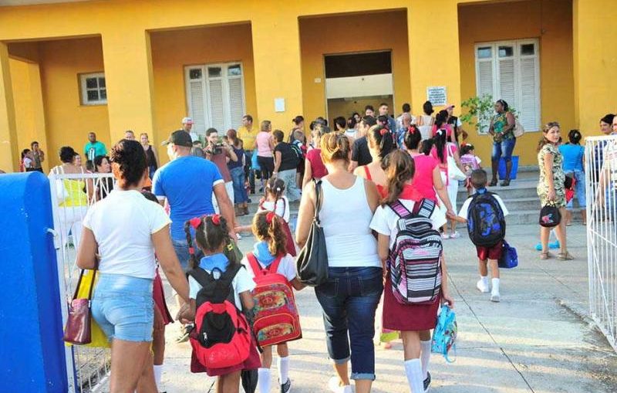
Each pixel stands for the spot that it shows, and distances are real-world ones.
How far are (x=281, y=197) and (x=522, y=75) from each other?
11.6 m

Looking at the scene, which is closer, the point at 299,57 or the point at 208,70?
the point at 299,57

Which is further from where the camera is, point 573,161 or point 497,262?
point 573,161

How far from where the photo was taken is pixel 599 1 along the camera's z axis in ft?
43.1

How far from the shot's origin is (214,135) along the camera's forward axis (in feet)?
35.4

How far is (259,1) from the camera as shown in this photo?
14.0 metres

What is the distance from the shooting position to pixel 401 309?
398 cm

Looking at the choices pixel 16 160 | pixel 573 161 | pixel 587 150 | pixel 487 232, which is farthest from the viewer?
pixel 16 160

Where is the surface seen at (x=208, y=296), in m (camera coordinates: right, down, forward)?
(-0.60, 0.60, 3.65)

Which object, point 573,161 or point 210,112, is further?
point 210,112

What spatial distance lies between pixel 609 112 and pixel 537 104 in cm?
258

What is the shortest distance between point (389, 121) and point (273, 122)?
3.35 metres

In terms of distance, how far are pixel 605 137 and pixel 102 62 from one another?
14.8 metres

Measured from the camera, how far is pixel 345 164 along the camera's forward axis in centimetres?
416

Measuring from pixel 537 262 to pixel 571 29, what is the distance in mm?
9410

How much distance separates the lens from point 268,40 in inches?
550

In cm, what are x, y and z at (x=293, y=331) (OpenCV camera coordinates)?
(-10, 93, 418)

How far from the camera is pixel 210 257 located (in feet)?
12.4

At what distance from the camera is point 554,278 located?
734cm

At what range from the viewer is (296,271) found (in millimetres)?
4109

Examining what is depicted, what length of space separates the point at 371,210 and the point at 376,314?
2.04 metres

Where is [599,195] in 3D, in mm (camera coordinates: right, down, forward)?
(2467, -7, 5172)

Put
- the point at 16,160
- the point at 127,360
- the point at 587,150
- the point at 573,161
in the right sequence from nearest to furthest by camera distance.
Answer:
the point at 127,360 → the point at 587,150 → the point at 573,161 → the point at 16,160
